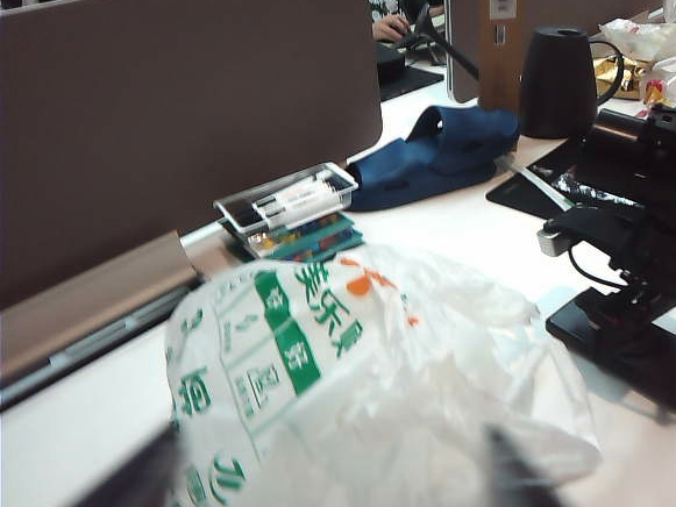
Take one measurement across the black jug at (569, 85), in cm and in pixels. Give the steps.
Real span ≈ 18.3 cm
Endpoints: (556, 138), (583, 30)
Apparent span = √((583 - 556)² + (138 - 30)²) = 111 px
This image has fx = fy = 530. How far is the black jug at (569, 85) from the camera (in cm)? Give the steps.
Distance = focal length · real span / apparent span = 530 · 18.3 / 111 = 87.4 cm
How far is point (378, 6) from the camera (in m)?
2.220
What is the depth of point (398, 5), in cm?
217.2
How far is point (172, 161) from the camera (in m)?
0.708
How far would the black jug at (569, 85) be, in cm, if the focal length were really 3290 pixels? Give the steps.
Distance = focal length · real span / apparent span = 3290 · 18.3 / 111 = 542.4 cm
